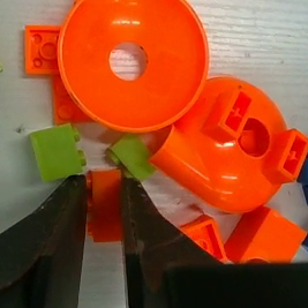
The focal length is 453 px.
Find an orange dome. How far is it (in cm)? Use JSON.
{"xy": [234, 144], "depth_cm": 14.4}
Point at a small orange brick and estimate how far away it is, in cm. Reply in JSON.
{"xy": [104, 211], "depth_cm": 14.9}
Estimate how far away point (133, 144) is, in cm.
15.0
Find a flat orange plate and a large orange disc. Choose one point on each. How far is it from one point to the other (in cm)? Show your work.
Flat orange plate: at (42, 48), depth ≈ 14.8 cm
Large orange disc: at (154, 28), depth ≈ 14.6 cm
Gap across the image ≈ 3.7 cm
Depth gap = 14.8 - 14.6 = 0.2 cm
Distance = sqrt(gap across the image^2 + depth gap^2) = sqrt(3.7^2 + 0.2^2) = 3.7 cm
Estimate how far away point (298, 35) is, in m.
0.168
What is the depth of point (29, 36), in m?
0.147
